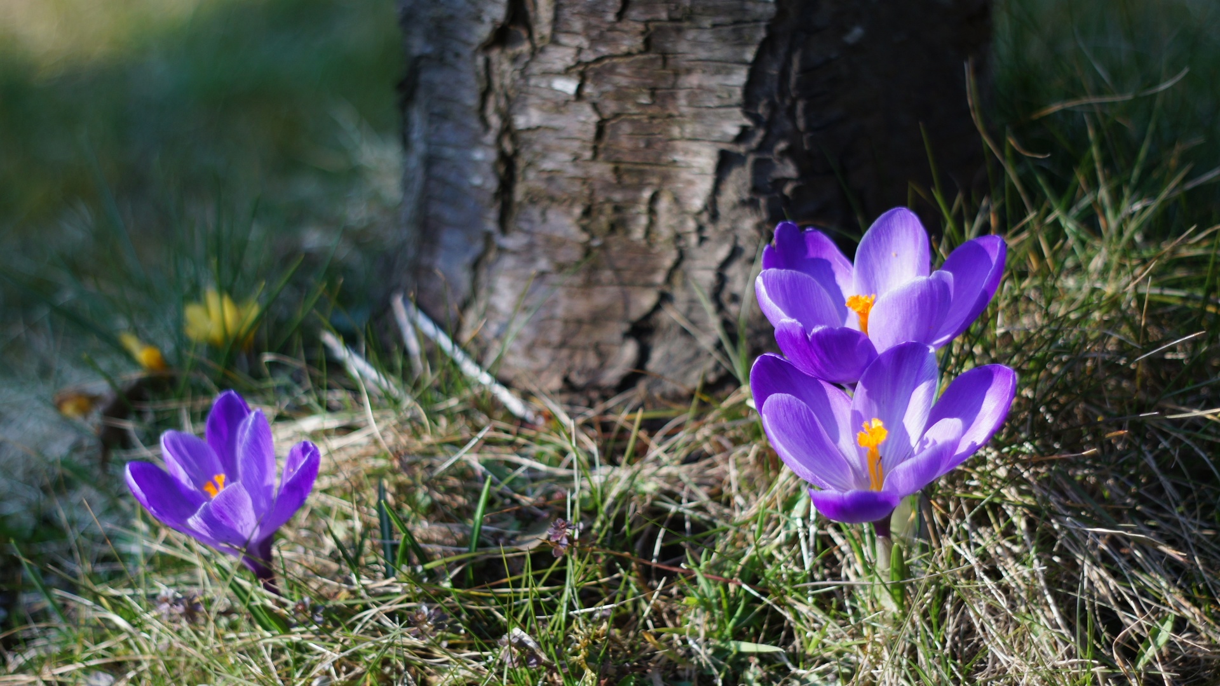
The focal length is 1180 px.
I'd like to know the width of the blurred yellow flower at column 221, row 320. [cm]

Around 2.5 cm, I'd say.

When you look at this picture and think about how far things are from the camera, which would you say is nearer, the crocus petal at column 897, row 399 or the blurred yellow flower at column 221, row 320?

The crocus petal, it seems.

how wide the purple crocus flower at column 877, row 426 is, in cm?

I'd say 5.7 cm.

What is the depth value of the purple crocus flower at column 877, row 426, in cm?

Looks like 27.8 cm.

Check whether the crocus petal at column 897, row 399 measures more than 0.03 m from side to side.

no

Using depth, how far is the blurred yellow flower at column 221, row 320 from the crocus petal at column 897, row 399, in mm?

It comes to 259 mm.

